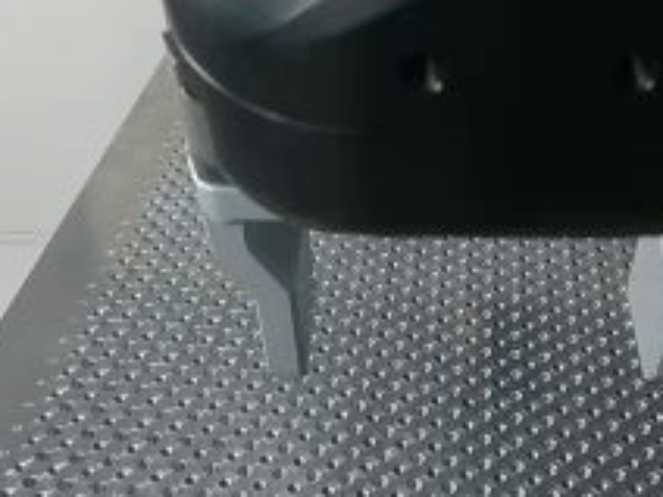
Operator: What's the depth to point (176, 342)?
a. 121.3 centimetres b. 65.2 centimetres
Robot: b.
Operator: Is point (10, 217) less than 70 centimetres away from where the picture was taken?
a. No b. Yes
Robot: a.
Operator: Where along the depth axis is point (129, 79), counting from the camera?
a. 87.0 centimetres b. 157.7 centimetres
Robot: b.
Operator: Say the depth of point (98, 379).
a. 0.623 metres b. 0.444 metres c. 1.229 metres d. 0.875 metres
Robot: a.
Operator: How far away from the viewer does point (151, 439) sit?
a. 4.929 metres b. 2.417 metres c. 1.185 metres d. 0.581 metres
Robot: d.
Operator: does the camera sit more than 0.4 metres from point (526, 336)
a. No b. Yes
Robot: b.
